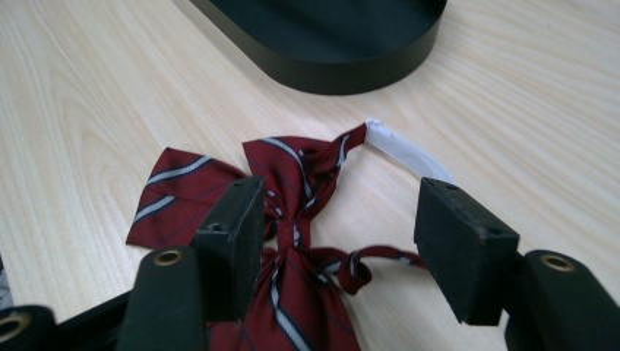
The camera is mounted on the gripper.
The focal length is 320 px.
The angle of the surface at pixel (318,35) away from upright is 89°.
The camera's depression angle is 61°.
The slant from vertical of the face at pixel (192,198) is 85°.
